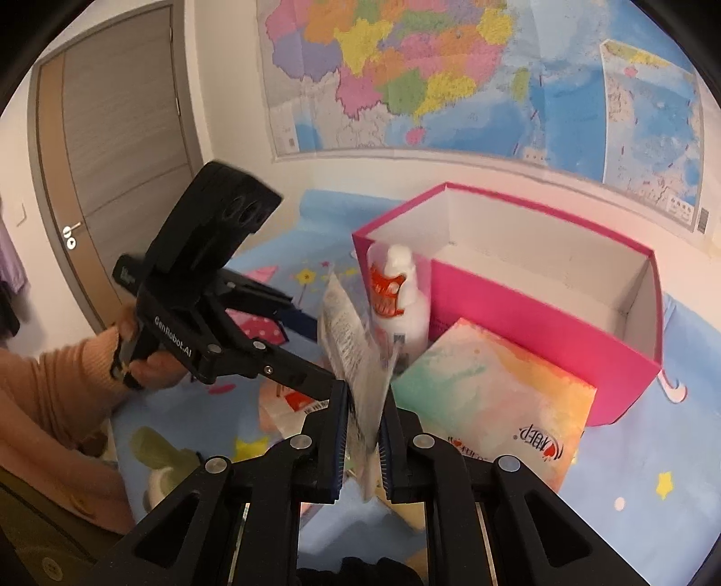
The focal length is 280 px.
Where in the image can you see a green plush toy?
(158, 455)

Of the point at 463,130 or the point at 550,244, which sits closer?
the point at 550,244

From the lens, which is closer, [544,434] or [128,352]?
[544,434]

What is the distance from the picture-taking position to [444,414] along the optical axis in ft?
0.439

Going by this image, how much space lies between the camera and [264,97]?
567mm

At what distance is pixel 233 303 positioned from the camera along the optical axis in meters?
0.189

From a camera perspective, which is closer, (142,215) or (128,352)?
(128,352)

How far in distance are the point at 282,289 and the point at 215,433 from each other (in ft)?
0.685

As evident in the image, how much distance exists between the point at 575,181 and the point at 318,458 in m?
0.357

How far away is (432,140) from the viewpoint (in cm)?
33.5

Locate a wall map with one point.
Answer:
[451,77]

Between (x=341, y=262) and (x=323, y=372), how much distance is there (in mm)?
278

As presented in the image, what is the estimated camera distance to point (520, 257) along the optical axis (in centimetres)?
29.6

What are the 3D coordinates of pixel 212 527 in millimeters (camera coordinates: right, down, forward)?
(-34, 48, 43)

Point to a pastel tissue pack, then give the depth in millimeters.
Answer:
(491, 397), 134 millimeters

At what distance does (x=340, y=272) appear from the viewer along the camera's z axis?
1.226 feet

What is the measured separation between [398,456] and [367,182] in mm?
503

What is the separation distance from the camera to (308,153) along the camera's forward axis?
0.560 metres

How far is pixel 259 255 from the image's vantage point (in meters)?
0.445

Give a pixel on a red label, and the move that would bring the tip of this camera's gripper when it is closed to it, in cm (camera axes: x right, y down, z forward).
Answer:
(387,302), offset (1.5, -4.6, 4.9)

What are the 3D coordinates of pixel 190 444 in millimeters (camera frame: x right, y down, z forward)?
(-142, 104, 178)

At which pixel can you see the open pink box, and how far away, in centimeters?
(532, 280), 29.3 centimeters
